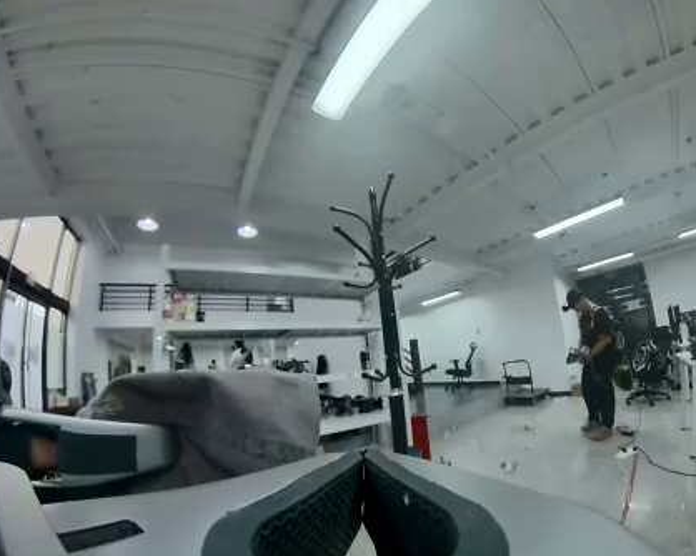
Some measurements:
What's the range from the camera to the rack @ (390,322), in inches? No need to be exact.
approx. 30 inches
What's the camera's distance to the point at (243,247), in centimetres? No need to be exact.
approx. 309 centimetres
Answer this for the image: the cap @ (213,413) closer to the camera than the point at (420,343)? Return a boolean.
true
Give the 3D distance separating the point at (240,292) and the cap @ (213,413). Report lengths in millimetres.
approx. 2217 millimetres
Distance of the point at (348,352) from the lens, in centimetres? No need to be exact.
approx. 515 centimetres
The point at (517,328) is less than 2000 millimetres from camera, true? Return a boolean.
false
